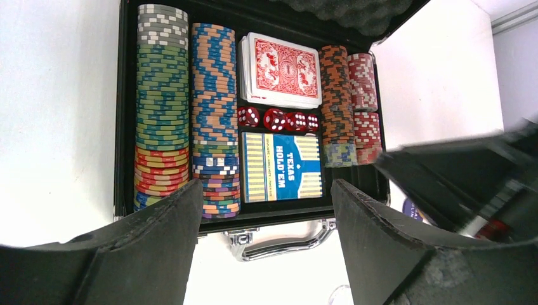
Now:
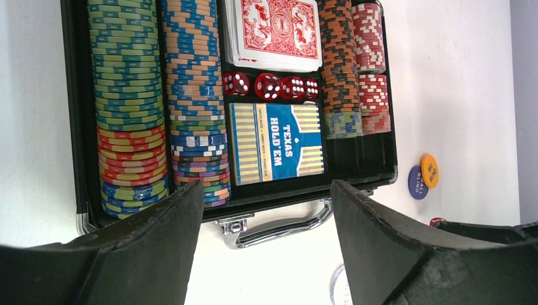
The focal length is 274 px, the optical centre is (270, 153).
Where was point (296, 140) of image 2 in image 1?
[298, 166]
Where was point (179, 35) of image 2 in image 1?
[205, 77]
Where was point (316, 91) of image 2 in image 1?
[316, 125]
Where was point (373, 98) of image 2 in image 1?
[366, 132]
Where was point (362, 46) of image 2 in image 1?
[357, 88]
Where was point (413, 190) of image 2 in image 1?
hidden
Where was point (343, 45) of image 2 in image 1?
[340, 87]
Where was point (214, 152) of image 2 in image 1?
[228, 172]
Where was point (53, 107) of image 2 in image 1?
[100, 130]
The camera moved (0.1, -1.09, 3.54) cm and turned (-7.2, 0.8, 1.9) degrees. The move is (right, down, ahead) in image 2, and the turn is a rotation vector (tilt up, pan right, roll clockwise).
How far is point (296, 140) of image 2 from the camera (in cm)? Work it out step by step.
In image 1: (298, 166)
Lens distortion: small
Without the rotation = (298, 166) rotated by (7.2, -0.8, -1.9) degrees = (294, 131)
Disparity in y = 131 - 140 = -9 px, too small to triangulate
Estimated depth: about 24.3 cm
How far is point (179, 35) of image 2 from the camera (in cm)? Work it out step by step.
In image 1: (205, 77)
Lens distortion: small
Without the rotation = (205, 77) rotated by (7.2, -0.8, -1.9) degrees = (195, 40)
Disparity in x = 195 - 179 = 16 px
Pixels from centre = 195 - 270 = -75 px
Depth = (focal length * move right - pixels from centre * move ahead) / disparity = (274 * 0.1 - (-75) * 3.54) / 16 = (27.4 - (-265.5)) / 16 = 292.9 / 16 = 18.3 cm
